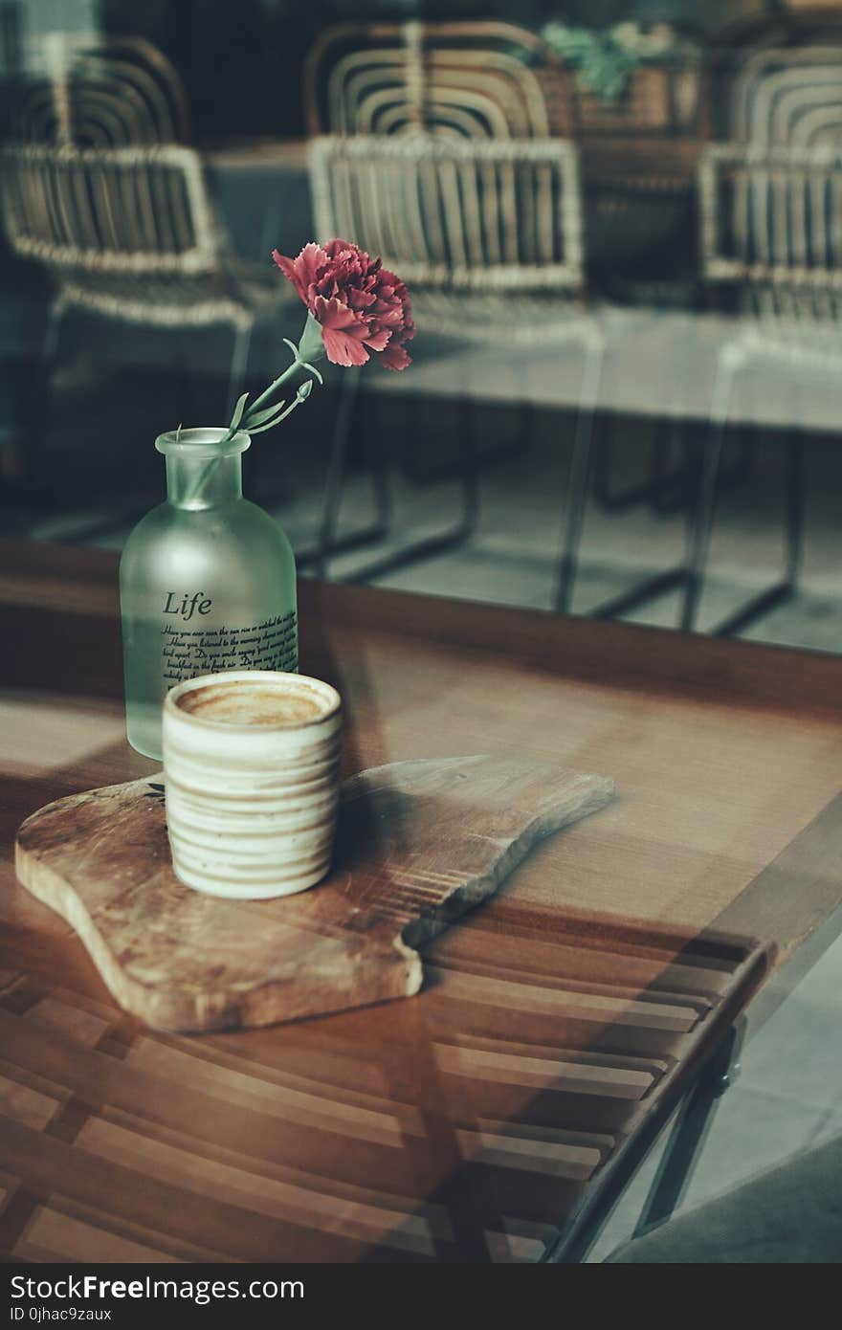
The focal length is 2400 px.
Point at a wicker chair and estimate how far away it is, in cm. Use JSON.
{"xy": [470, 262], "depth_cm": 279.0}
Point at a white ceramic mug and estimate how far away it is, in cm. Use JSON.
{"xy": [252, 783], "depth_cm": 99.3}
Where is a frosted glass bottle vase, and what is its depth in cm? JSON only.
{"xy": [203, 582], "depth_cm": 113.8}
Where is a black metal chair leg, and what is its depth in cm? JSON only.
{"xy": [706, 494], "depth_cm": 291.8}
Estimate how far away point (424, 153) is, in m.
2.775
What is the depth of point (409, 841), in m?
1.083
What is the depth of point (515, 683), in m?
1.336
